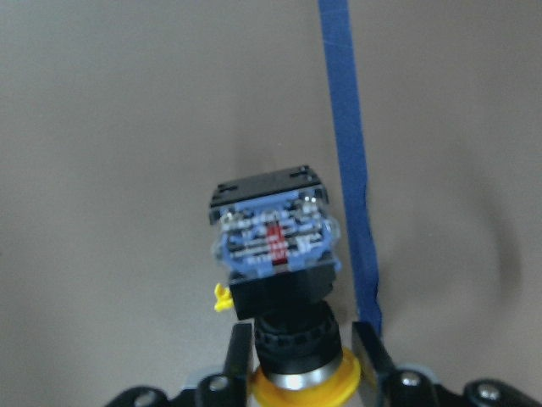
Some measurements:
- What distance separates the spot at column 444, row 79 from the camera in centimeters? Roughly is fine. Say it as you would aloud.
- Thirteen centimetres.
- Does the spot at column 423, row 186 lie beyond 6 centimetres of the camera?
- Yes.
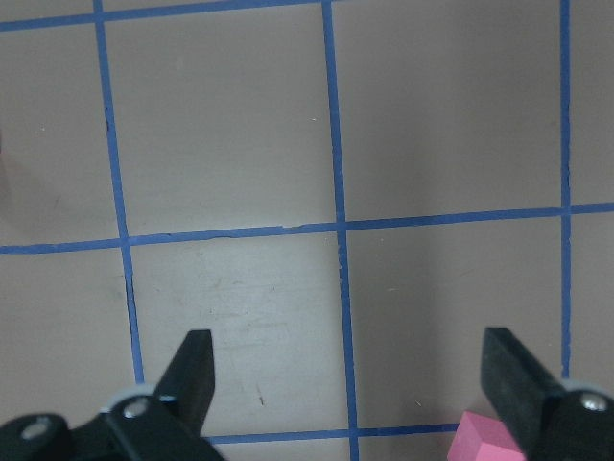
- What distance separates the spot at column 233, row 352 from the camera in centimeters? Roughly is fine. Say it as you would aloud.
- Fifty centimetres.
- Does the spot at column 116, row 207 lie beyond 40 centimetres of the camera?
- Yes.
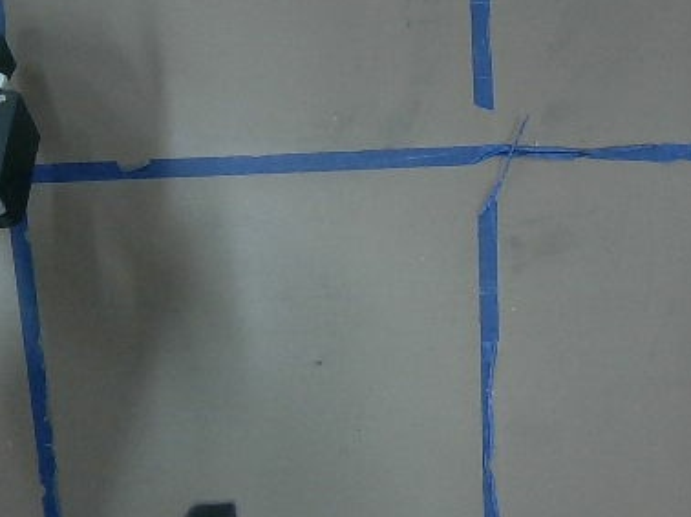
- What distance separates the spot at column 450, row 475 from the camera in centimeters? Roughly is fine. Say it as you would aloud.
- Forty-seven centimetres.
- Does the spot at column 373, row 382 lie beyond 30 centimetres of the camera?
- Yes.
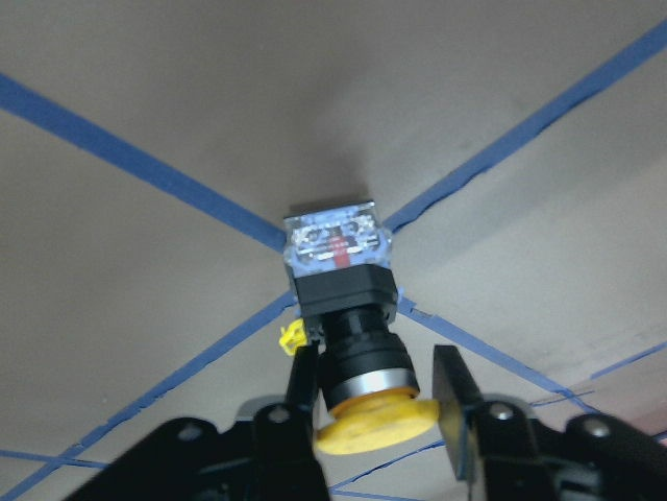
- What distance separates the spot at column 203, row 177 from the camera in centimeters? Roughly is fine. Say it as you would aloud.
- Seventeen centimetres.
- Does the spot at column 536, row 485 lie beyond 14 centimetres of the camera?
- No.
